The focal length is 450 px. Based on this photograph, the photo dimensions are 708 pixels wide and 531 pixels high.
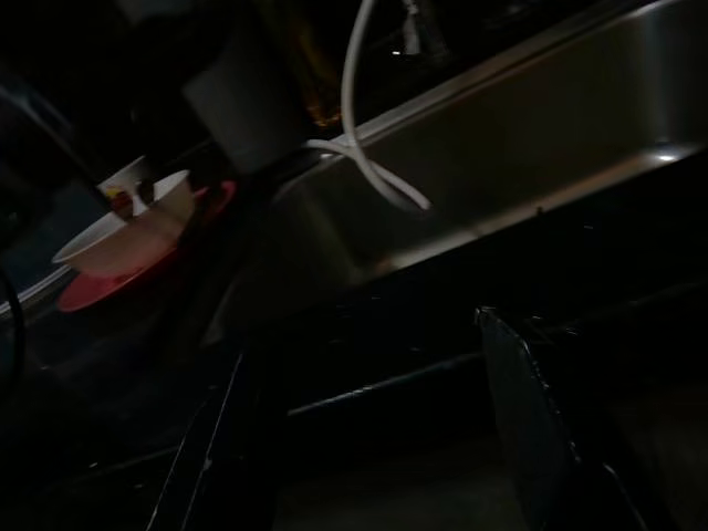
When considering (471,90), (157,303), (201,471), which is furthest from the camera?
(471,90)

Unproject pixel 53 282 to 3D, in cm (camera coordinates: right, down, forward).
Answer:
(-40.4, 3.7, 60.4)

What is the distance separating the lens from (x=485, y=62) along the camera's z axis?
518mm

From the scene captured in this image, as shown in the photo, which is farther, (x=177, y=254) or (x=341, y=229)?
(x=341, y=229)

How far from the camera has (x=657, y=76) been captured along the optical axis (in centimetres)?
45.3

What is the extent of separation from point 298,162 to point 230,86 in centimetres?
11.9

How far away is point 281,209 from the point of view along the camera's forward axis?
1.838 feet

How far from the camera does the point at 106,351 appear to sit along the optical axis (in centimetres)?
33.0

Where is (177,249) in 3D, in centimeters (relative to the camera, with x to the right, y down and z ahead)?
(-15.9, -0.6, 40.7)

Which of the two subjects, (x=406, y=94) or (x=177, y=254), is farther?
(x=406, y=94)

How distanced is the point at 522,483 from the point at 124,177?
0.680m

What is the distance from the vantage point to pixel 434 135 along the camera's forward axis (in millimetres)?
538

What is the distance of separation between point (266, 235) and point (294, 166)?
0.122 m

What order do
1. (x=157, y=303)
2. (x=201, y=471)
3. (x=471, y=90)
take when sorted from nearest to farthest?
(x=201, y=471) < (x=157, y=303) < (x=471, y=90)

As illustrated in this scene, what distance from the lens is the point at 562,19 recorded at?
49.4cm

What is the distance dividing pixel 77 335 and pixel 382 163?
0.371 m

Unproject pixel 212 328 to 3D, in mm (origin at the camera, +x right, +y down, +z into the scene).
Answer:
(-110, 56, 350)

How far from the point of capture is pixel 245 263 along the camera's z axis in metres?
0.435

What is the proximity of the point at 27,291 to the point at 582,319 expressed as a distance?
0.689m

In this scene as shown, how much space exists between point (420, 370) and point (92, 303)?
381mm

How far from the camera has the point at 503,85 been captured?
0.508 meters

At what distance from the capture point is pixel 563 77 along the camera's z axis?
0.494m
